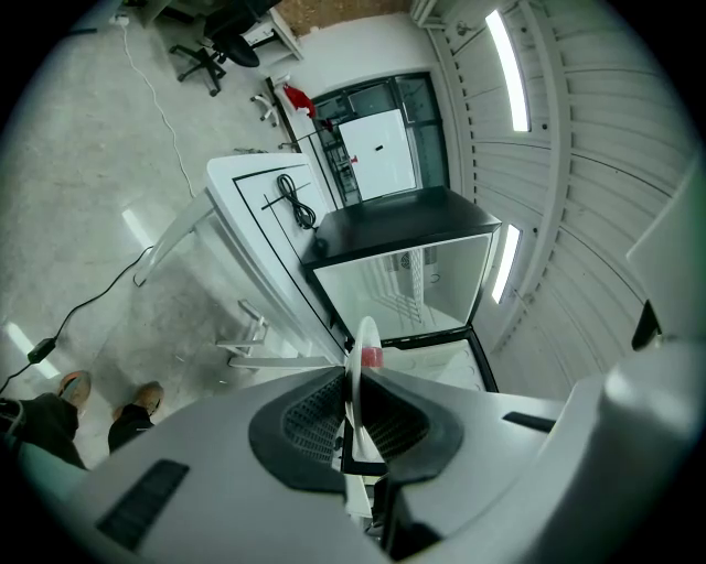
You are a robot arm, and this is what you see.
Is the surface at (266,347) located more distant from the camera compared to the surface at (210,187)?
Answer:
Yes.
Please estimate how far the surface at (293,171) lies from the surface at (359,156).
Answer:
229.5 centimeters.
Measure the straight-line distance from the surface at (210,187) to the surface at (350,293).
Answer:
53.6 centimeters.
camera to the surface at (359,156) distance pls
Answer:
219.0 centimeters.
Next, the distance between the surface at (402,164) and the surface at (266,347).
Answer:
283.6 centimeters.
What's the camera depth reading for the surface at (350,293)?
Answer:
64.6 centimeters.
